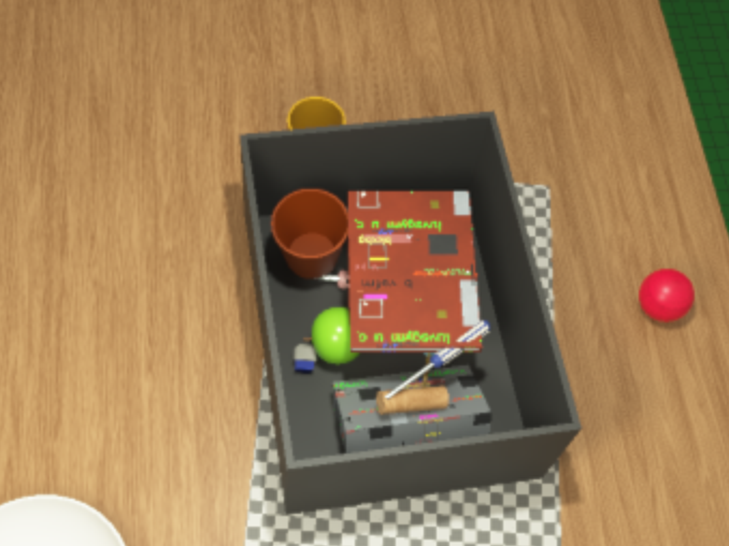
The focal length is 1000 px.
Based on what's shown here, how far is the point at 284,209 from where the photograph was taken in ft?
3.915

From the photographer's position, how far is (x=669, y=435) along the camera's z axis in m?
1.191

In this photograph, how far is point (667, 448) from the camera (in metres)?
1.183

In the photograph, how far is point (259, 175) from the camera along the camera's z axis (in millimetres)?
1209

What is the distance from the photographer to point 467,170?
128.0cm

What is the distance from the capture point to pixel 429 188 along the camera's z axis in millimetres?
1300

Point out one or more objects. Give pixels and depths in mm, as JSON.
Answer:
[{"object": "ball", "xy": [667, 295], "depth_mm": 1213}, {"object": "book", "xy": [411, 271], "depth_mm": 1124}, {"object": "cylinder", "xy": [413, 400], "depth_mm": 1075}]

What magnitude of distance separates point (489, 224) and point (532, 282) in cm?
16.2

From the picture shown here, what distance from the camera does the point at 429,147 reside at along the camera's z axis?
1.219m

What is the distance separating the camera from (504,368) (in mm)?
1213

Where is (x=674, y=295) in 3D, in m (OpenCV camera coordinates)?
(0.376, 0.028, 1.212)

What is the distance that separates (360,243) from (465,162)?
0.678 feet

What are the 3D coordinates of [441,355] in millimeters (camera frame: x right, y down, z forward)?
(84, 90, 1074)
